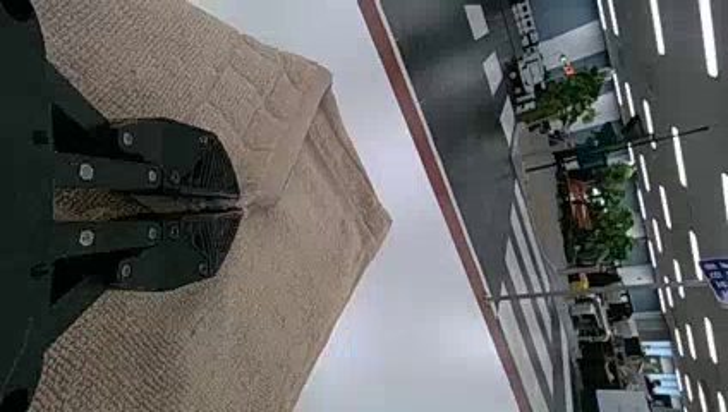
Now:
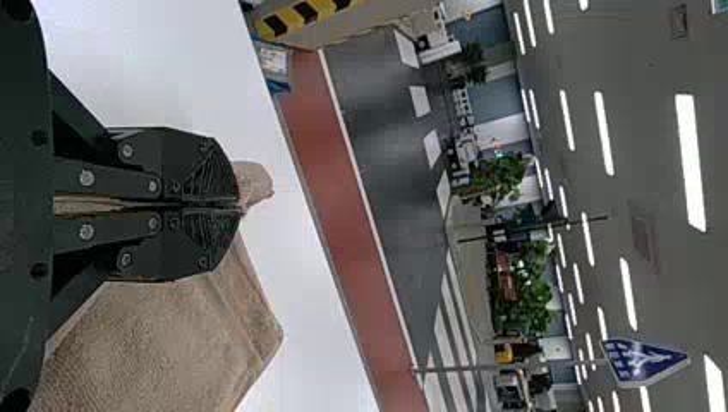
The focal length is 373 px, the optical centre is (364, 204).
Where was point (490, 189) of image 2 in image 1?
[560, 112]
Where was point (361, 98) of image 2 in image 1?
[415, 26]
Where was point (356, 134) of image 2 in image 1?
[412, 68]
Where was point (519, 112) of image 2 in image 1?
[593, 20]
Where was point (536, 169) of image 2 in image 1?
[614, 84]
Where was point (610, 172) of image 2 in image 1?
[712, 73]
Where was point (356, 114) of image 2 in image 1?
[411, 45]
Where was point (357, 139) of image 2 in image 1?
[413, 73]
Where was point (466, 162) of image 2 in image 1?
[531, 85]
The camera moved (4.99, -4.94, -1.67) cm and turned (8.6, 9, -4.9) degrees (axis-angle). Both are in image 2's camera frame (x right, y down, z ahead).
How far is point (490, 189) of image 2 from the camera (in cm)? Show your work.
Match in image 1: (560, 112)
Lens distortion: small
Corrected for the turn = (560, 112) rotated by (-8.6, -9, 4.9) degrees = (491, 187)
Parallax in y = 187 − 189 = -2 px, too small to triangulate
Depth ≈ 846.2 cm
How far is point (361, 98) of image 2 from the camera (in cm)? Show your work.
Match in image 1: (415, 26)
Lens distortion: small
Corrected for the turn = (415, 26) rotated by (-8.6, -9, 4.9) degrees = (367, 94)
Parallax in x = 367 − 361 = 6 px, too small to triangulate
Depth ≈ 367.4 cm
